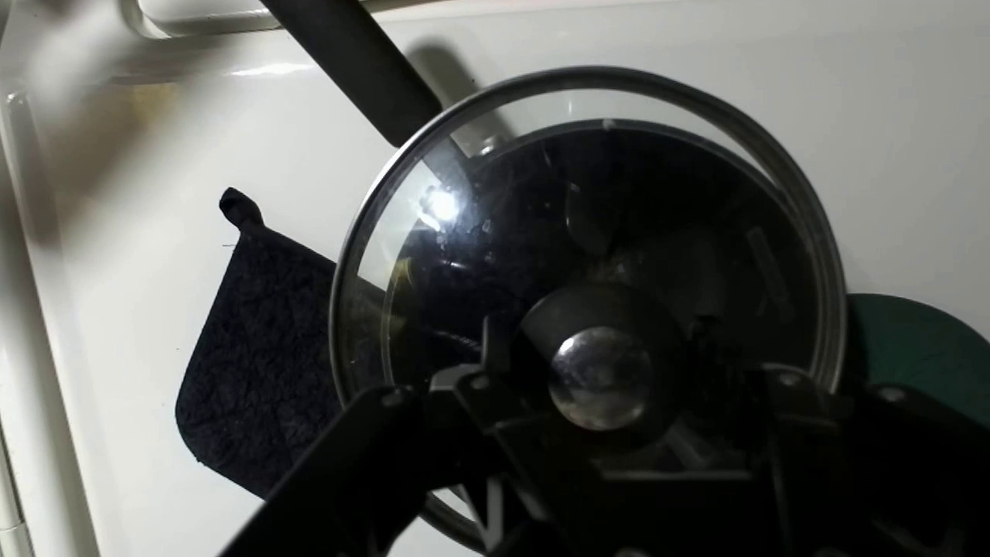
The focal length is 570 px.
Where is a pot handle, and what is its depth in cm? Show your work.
Pixel: (331, 25)
Endpoints: (329, 76), (381, 28)
Size in pixels = sqrt((381 - 329)**2 + (76 - 28)**2) = 71 px
Real size ~ 2.6 cm
Depth = focal length * real size / size in pixels = 570 * 2.6 / 71 = 20.9 cm
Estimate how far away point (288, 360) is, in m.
0.35
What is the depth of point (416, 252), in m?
0.21
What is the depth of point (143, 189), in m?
0.34
